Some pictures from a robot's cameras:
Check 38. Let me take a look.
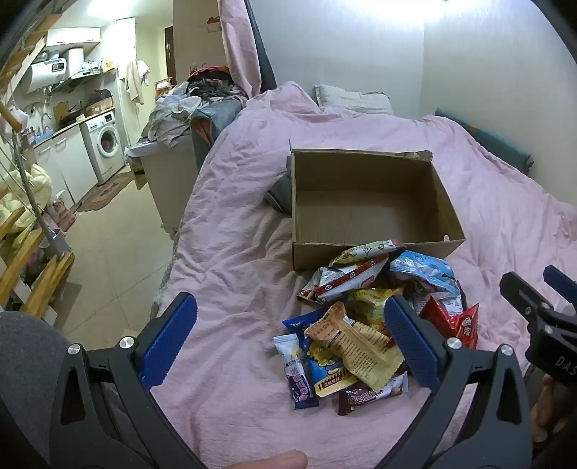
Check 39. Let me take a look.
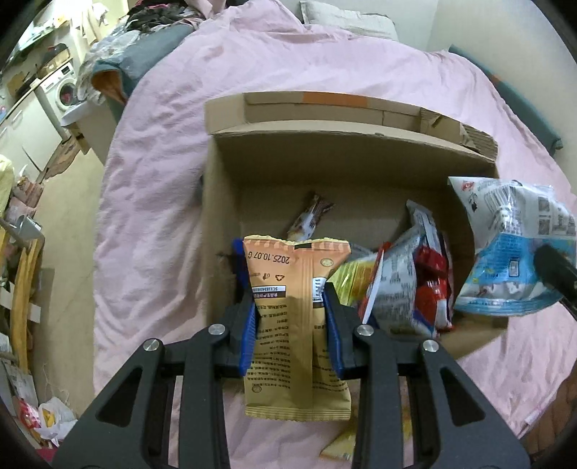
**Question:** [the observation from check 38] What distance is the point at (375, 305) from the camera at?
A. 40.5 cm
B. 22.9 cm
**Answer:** B.

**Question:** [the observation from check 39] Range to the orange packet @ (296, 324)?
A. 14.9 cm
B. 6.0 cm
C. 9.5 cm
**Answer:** C.

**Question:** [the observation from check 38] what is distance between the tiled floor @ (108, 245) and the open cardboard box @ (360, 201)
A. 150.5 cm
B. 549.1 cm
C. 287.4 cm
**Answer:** A.

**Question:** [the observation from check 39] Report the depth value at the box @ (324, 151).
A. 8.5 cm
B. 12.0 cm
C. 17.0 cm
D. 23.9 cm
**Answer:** C.

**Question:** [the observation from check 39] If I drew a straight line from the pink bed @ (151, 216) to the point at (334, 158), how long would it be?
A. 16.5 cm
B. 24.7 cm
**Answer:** B.

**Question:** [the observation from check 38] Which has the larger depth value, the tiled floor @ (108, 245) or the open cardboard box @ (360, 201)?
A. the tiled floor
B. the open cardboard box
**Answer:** A.

